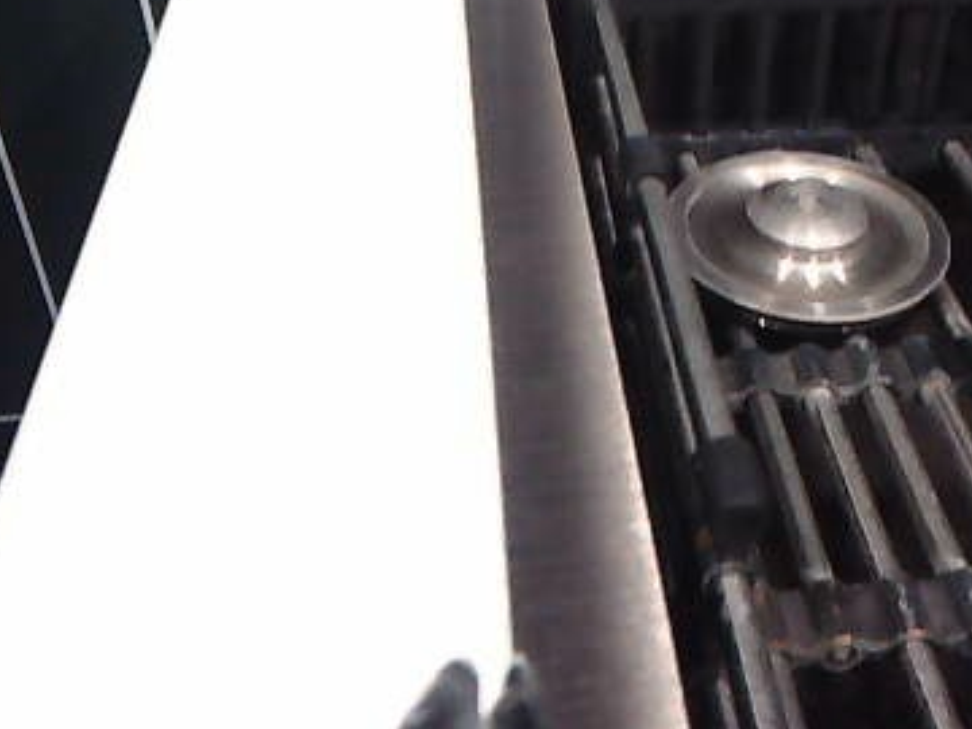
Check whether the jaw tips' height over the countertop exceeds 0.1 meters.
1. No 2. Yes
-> 1
